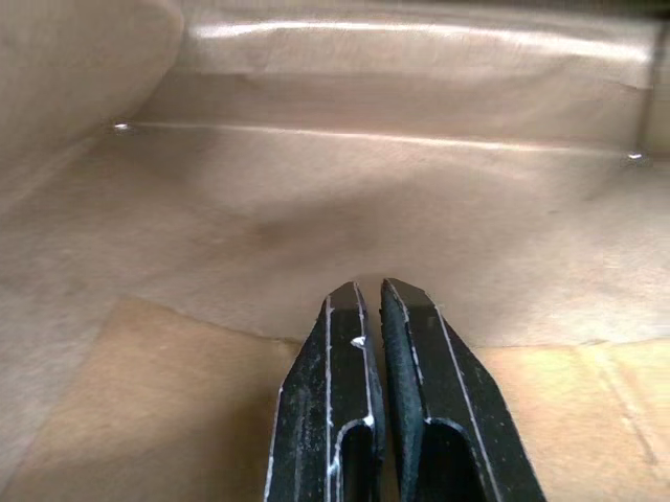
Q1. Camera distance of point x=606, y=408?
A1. The distance from the camera to point x=606, y=408 is 89 millimetres.

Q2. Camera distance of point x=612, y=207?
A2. The distance from the camera to point x=612, y=207 is 131 millimetres.

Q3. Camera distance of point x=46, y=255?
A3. The distance from the camera to point x=46, y=255 is 106 millimetres.

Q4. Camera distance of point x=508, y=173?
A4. The distance from the camera to point x=508, y=173 is 139 millimetres.

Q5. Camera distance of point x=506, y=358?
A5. The distance from the camera to point x=506, y=358 is 96 millimetres.

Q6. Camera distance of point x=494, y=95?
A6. The distance from the camera to point x=494, y=95 is 136 millimetres.

